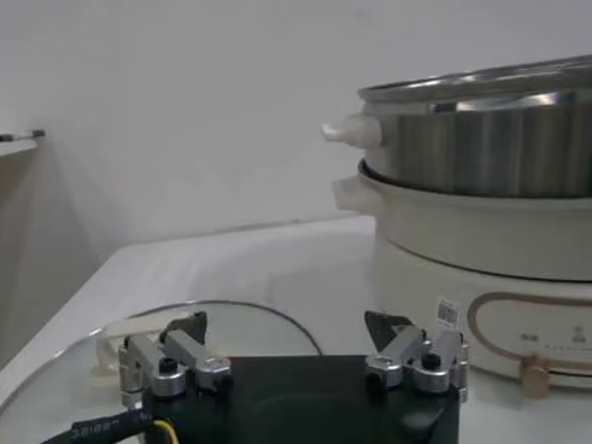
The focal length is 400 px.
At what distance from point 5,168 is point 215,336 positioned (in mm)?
531

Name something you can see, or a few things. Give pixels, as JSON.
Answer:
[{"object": "glass lid", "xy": [59, 379]}]

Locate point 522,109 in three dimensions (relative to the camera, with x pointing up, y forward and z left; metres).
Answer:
(0.065, 0.237, -0.130)

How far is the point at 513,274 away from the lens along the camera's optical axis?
277mm

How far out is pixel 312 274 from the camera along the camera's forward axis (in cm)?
51.4

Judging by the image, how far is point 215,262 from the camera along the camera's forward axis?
0.578 m

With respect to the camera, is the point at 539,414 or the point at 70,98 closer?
the point at 539,414

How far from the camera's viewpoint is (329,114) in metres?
0.652

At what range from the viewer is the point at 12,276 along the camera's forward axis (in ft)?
2.314

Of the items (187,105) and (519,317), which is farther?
(187,105)

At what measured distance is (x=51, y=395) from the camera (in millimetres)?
329

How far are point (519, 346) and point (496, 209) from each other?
0.329ft

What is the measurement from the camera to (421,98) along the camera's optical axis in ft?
0.909

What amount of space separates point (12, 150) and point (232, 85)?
0.354m

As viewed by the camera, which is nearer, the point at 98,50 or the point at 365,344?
the point at 365,344

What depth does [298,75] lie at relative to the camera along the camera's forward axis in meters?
0.630

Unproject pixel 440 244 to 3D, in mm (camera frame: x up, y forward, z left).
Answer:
(-17, 305, -108)

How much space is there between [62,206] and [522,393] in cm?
70.8
